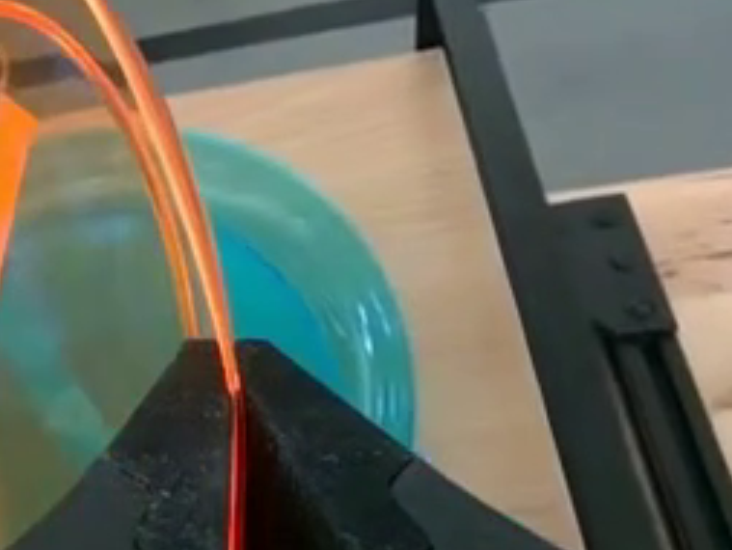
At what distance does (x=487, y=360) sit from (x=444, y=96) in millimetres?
86

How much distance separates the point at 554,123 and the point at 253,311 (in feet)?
4.73

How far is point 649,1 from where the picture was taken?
5.764 ft

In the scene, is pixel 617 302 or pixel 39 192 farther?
pixel 617 302

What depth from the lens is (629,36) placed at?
171.2 centimetres

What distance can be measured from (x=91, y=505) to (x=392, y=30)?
166.9 cm

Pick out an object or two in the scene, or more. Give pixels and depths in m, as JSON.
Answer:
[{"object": "teal plate", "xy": [342, 308], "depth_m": 0.232}]

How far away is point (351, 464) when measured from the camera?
0.08m

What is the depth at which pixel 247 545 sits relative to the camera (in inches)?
3.54

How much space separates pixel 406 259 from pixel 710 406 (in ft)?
0.64

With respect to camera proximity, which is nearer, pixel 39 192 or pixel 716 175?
pixel 39 192

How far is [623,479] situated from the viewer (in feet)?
0.60

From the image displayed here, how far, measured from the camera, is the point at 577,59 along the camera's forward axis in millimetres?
1691

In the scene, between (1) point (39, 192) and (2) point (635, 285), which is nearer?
(1) point (39, 192)

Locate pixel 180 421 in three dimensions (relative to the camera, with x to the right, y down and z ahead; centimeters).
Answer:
(-1.6, 1.3, 8.1)

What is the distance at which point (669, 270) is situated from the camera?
42.7cm

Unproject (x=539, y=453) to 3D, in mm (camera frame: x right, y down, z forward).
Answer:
(36, 38, 221)

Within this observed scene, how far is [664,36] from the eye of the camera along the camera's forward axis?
1707mm
